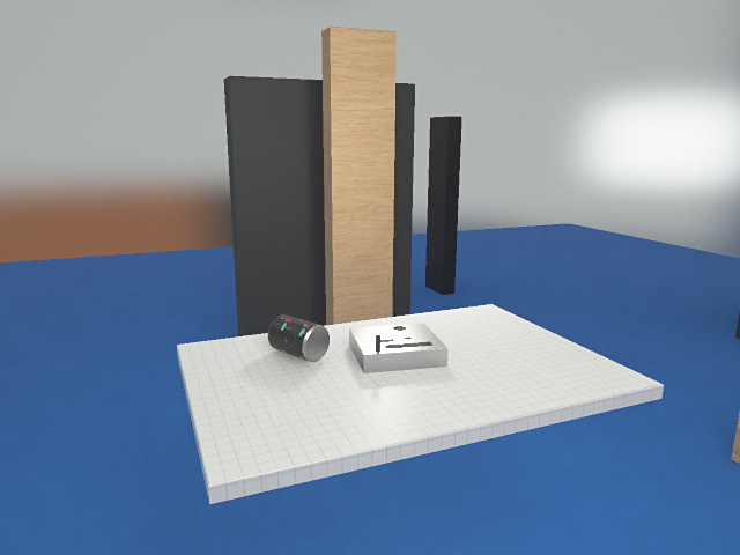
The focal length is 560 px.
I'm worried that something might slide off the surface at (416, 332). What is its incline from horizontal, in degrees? 0 degrees
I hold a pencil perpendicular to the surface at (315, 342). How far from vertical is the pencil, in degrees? 90 degrees
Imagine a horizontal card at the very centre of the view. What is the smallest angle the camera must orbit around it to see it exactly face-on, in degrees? 76 degrees
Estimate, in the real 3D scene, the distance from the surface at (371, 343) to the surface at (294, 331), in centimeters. 15.3 cm
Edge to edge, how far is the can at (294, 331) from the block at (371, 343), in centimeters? 4.9 cm
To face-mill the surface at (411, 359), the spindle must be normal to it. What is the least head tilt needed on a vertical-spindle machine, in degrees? 90 degrees
